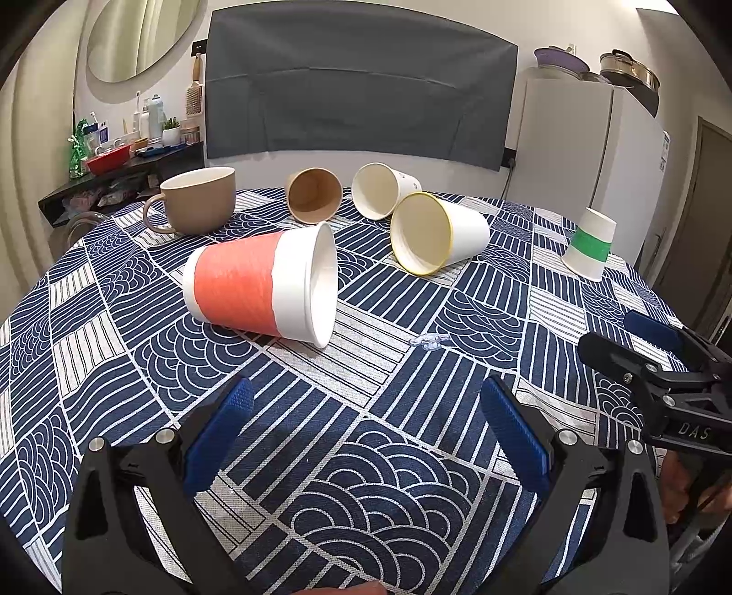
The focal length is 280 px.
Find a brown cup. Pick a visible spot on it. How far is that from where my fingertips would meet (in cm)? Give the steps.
Where the fingertips would meet: pixel (364, 372), depth: about 13.1 cm
Brown cup: pixel (314, 195), depth: about 34.9 cm
Ahead = object depth - fingertip depth = 34.9 - 13.1 = 21.8 cm
Right of the fingertips: about -6.7 cm
Down from the fingertips: about -17.1 cm
Straight-line distance = sqrt(ahead^2 + right^2 + down^2) = sqrt(21.8^2 + (-6.7)^2 + (-17.1)^2) = 28.5 cm
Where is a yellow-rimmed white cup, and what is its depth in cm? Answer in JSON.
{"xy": [437, 234], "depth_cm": 23.8}
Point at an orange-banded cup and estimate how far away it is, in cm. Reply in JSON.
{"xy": [261, 289], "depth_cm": 13.9}
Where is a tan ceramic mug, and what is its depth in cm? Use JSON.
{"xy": [197, 202], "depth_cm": 25.8}
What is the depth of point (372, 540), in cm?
8.7
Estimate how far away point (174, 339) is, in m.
0.164
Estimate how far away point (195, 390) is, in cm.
13.7
